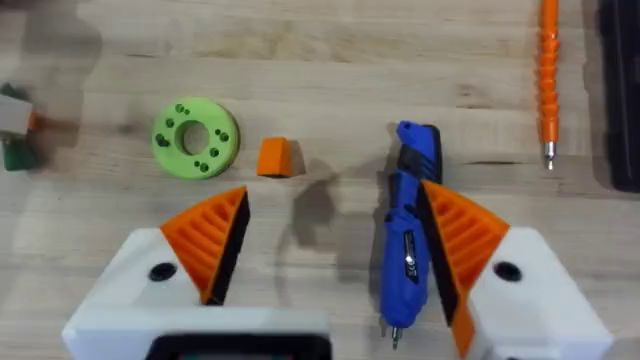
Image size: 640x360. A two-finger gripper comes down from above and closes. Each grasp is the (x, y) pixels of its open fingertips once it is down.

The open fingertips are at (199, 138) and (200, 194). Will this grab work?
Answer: Yes

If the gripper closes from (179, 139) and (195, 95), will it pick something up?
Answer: No

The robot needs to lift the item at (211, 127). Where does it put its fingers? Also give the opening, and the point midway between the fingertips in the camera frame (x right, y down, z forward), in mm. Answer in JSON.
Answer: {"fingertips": [[200, 137], [216, 94]], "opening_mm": 50, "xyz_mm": [-127, -65, 402]}

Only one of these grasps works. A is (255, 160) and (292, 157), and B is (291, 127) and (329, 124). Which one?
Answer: A

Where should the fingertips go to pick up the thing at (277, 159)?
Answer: [[251, 157], [296, 156]]

